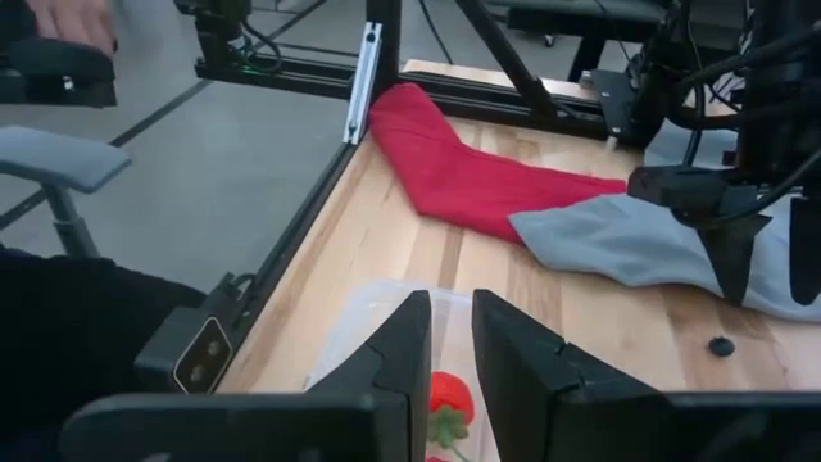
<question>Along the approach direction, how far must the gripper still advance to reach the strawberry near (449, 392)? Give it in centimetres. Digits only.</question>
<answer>10.2</answer>
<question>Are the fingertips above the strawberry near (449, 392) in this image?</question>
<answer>yes</answer>
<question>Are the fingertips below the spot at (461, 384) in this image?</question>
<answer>no</answer>
